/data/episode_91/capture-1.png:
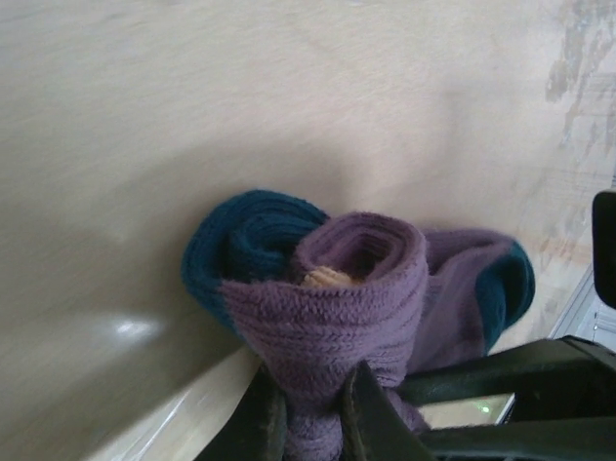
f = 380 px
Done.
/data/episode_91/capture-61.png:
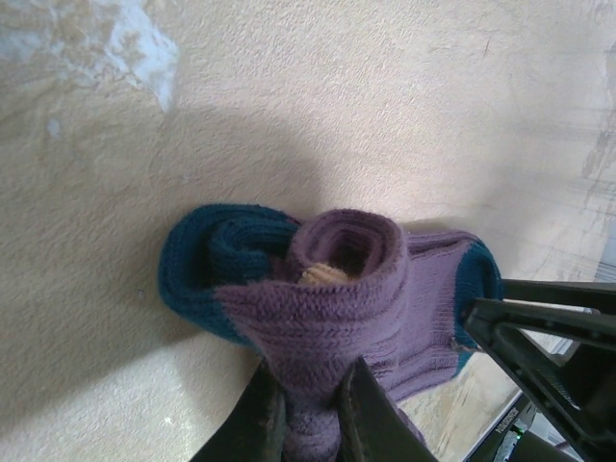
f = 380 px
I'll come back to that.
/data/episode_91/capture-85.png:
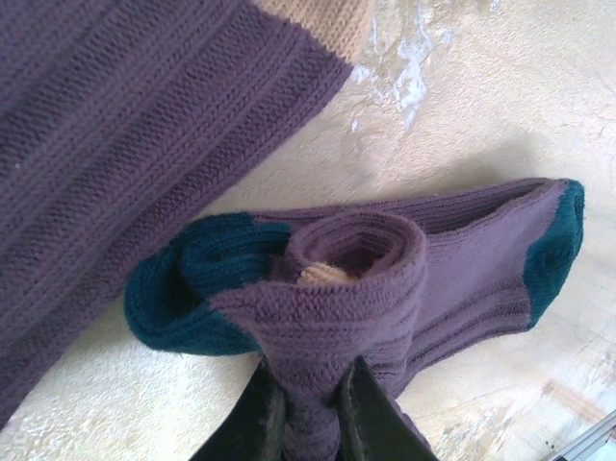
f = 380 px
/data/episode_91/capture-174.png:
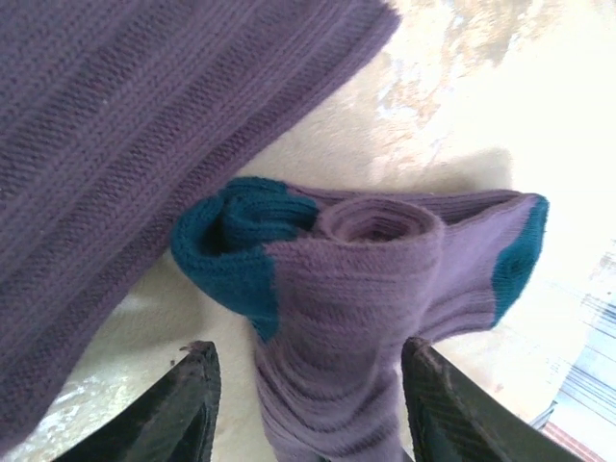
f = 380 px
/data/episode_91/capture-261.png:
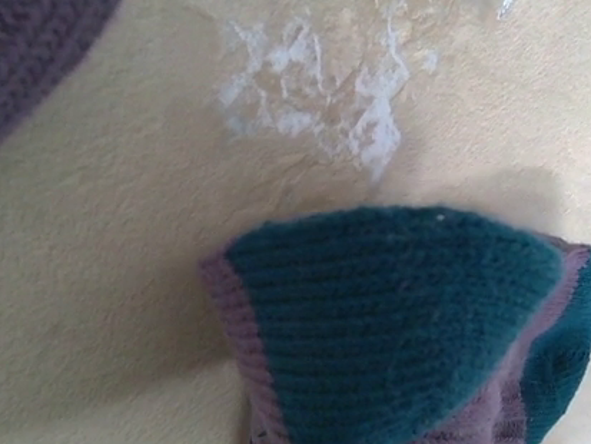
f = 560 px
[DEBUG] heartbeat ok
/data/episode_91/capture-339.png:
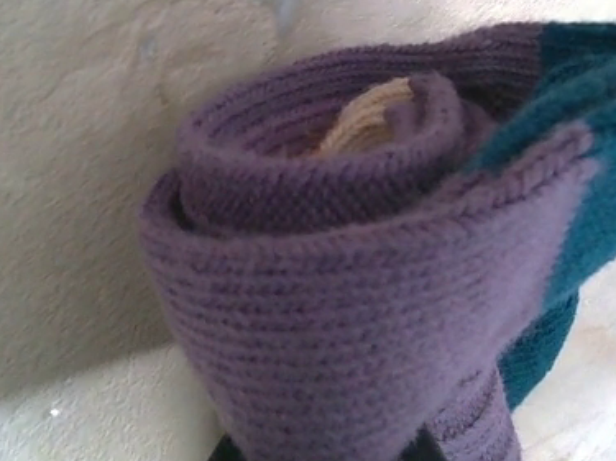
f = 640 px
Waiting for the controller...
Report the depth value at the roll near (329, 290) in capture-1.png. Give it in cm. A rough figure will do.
7 cm

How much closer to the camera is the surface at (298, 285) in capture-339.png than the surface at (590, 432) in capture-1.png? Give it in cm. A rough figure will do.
4 cm

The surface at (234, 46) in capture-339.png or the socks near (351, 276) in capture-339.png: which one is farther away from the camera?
The surface at (234, 46) in capture-339.png

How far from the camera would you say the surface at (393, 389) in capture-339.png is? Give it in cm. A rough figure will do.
7 cm

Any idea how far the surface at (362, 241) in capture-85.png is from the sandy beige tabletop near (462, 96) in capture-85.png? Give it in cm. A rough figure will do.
7 cm

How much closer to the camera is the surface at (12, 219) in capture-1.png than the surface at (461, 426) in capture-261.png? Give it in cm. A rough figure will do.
4 cm

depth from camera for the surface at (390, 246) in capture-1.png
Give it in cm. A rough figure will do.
9 cm

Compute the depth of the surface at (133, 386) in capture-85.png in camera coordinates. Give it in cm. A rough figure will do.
10 cm

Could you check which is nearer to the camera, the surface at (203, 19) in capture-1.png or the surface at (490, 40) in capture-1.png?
The surface at (203, 19) in capture-1.png

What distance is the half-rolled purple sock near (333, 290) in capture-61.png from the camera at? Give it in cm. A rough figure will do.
7 cm

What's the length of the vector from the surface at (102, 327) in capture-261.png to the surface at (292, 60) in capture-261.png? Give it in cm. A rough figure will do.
5 cm

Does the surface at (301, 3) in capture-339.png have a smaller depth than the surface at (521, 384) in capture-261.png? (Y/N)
Y

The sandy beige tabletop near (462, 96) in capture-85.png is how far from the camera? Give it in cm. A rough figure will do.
12 cm

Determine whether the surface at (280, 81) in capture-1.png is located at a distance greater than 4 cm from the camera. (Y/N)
Y

